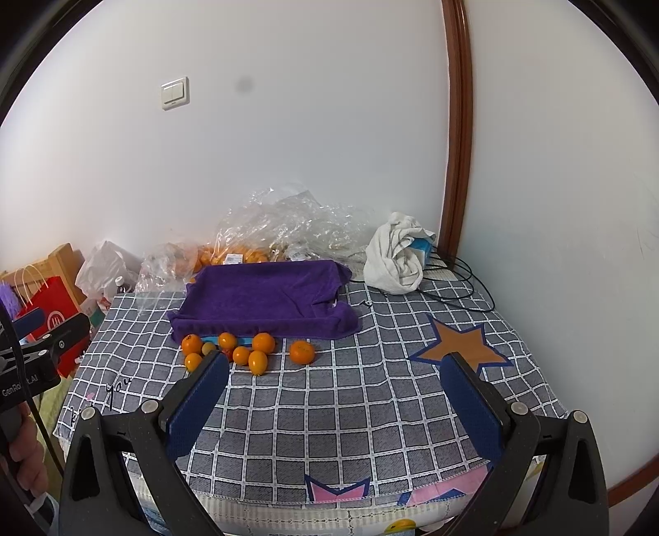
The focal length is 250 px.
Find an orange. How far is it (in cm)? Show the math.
Location: (300, 350)
Opposite edges: (289, 352), (314, 352)
Apparent span = 314 - 289 = 25 px
True span ≈ 4.0 cm
Depth = focal length × true span / apparent span = 250 × 4.0 / 25 = 40.0 cm
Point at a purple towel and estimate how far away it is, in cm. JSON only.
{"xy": [275, 298], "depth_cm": 53.8}
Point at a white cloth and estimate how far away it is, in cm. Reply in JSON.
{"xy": [394, 266], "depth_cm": 52.2}
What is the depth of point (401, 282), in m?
0.533
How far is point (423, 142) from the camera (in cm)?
62.3
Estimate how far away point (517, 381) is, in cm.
33.5
